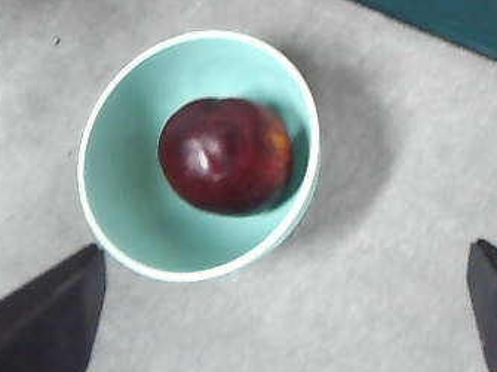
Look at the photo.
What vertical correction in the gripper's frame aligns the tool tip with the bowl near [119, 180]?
Down by 8.8cm.
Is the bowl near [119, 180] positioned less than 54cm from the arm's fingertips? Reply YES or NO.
YES.
